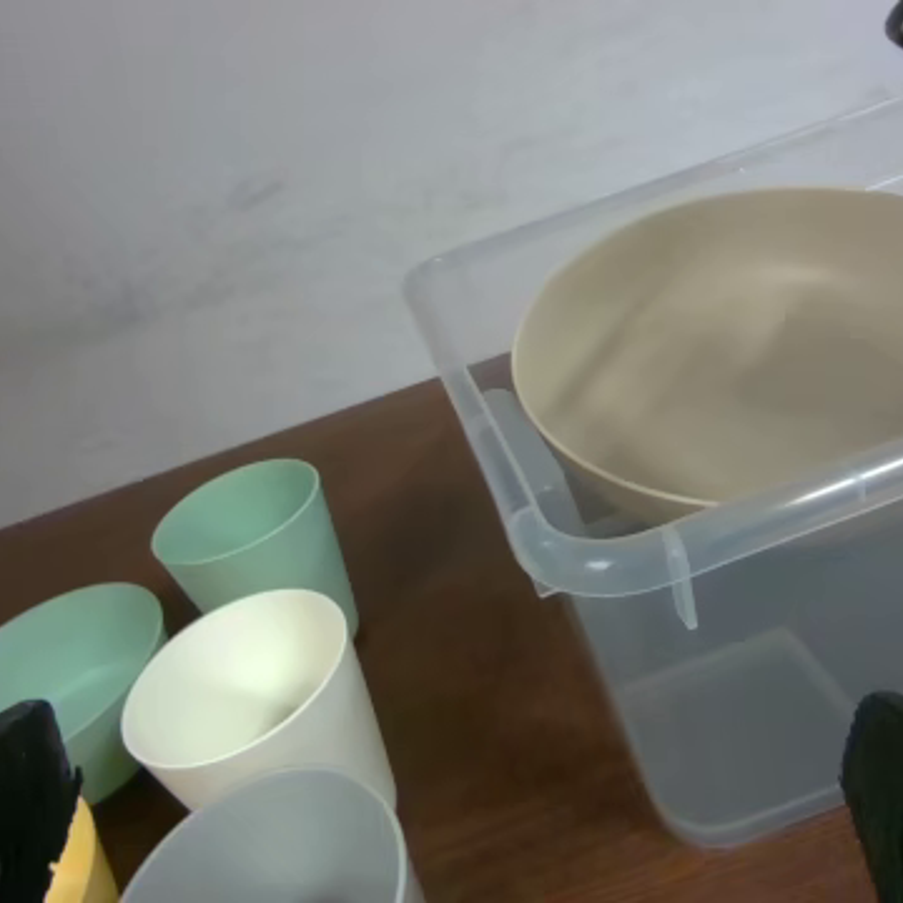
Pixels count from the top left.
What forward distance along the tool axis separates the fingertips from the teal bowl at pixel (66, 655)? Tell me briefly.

Roughly 0.255m ahead of the tips.

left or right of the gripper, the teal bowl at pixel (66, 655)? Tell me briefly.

Looks like left.

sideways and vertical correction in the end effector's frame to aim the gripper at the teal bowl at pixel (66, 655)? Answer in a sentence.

You'd move 0.205m left and 0.203m down.

